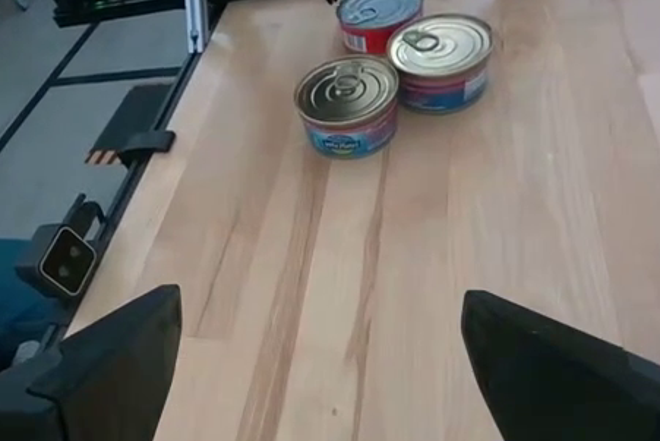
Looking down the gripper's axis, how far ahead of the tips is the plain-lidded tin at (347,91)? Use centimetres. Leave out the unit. 30.4
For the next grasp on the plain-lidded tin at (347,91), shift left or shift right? right
